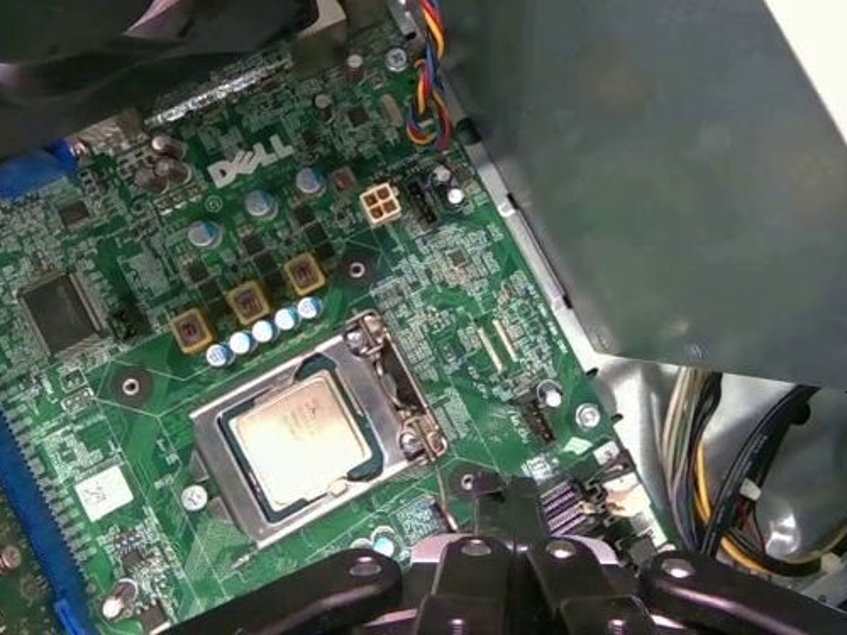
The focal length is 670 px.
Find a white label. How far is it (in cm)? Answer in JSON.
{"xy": [105, 491], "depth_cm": 19.4}
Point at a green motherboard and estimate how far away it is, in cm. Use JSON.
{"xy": [80, 283], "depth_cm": 19.9}
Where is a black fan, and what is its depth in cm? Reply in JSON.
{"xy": [65, 16], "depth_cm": 11.8}
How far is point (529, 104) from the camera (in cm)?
17.6
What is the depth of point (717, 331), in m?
0.140
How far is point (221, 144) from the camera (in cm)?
21.2
